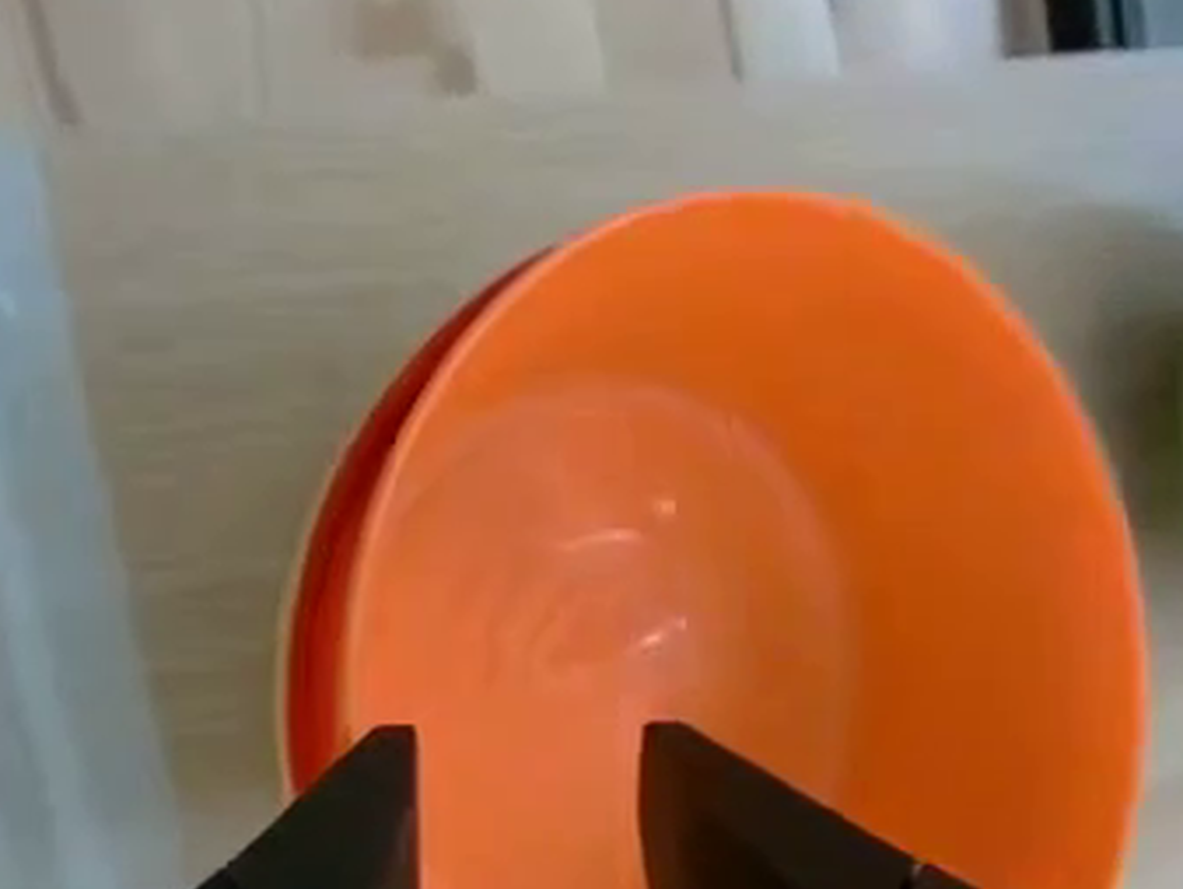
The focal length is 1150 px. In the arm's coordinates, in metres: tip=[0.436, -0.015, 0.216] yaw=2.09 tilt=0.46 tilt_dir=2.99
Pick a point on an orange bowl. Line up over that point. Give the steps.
Orange bowl: pixel (743, 512)
Going straight down, the gripper lands at: (369, 713)
Offset right in the picture: about 0.054 m
Offset up in the picture: about 0.032 m
Picture right, in the arm's axes = (cos(yaw), sin(yaw)) = (cos(2.09), sin(2.09)) = (-0.496, 0.868)
Picture up, in the arm's axes = (-sin(yaw), cos(yaw)) = (-0.868, -0.496)
Move = offset right * picture right + offset up * picture up = 0.054 * (-0.496, 0.868) + 0.032 * (-0.868, -0.496) = (-0.055, 0.031) m
Goal = tip + move = (0.436, -0.015) + (-0.055, 0.031) = (0.381, 0.016) m
Length of the move = sqrt((-0.055)^2 + 0.031^2) = 0.063 m
Lined up before the move (within 0.02 m)? 0.063 >= 0.02, so no
